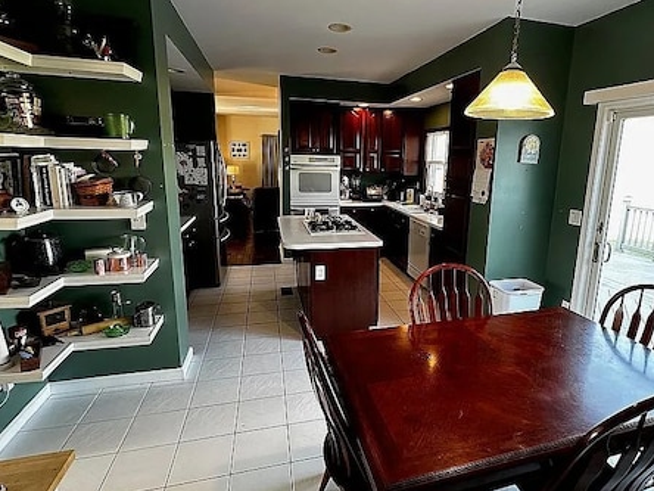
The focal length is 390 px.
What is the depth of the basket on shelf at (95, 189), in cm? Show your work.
Endpoints: (73, 190), (113, 190)
True size ~ 22.3 cm
Size in the image = 113 - 73 = 40 px
Distance from the camera = focal length * true size / size in the image = 390 * 22.3 / 40 = 217.4 cm
